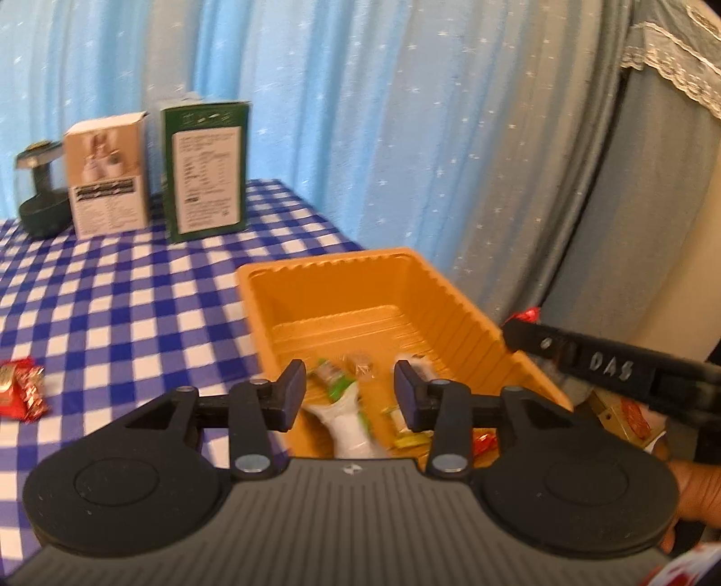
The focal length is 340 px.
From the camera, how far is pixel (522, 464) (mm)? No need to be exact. 55
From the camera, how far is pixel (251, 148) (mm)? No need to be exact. 695
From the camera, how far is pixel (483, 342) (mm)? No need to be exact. 299
